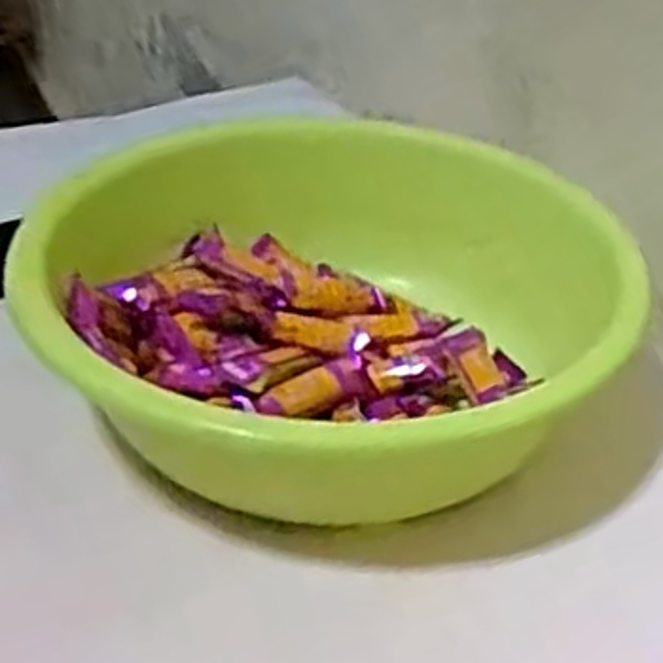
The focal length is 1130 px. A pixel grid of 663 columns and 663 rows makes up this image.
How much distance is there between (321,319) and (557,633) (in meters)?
0.23

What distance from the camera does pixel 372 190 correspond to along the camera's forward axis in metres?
0.75

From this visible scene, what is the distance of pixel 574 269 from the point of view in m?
0.78

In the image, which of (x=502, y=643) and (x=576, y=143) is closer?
(x=502, y=643)

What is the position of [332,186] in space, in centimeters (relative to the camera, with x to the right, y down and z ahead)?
(0.2, -9.3, 74.7)

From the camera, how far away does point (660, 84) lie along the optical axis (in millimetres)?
1036

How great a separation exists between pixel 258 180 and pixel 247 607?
0.950ft

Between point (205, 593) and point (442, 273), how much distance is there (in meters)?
0.32

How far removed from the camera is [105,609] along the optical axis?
0.57 m

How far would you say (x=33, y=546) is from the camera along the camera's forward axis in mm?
613

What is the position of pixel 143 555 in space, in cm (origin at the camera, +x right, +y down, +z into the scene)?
(-9.6, 11.5, 58.5)

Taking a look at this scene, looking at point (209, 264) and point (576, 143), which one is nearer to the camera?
point (209, 264)

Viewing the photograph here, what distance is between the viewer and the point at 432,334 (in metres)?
0.70

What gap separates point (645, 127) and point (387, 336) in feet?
1.67

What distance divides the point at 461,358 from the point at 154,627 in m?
0.23

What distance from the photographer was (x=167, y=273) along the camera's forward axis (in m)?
0.69

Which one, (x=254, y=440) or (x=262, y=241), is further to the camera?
(x=262, y=241)

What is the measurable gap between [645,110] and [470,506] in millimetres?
602

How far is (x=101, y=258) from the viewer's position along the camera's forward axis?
779 mm

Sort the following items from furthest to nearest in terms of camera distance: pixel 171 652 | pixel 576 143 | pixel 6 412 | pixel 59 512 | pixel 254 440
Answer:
pixel 576 143 → pixel 6 412 → pixel 59 512 → pixel 171 652 → pixel 254 440

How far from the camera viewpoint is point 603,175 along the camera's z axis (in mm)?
1136

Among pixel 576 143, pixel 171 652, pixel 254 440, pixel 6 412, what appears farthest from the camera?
pixel 576 143

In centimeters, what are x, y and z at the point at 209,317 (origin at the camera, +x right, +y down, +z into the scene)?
(-7.0, -0.8, 67.1)
